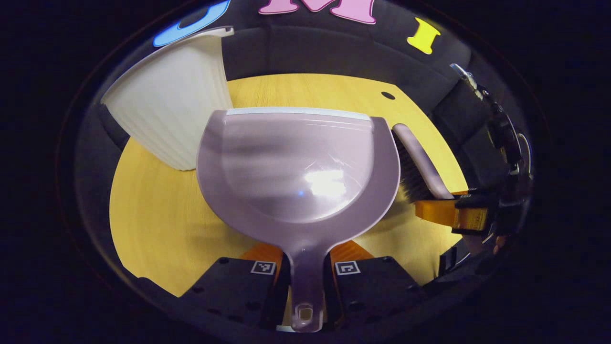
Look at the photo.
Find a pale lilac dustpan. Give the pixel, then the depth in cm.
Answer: (298, 167), 15.5cm
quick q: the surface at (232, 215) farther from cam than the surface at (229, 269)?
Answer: yes
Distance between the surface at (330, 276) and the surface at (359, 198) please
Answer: approximately 9.8cm
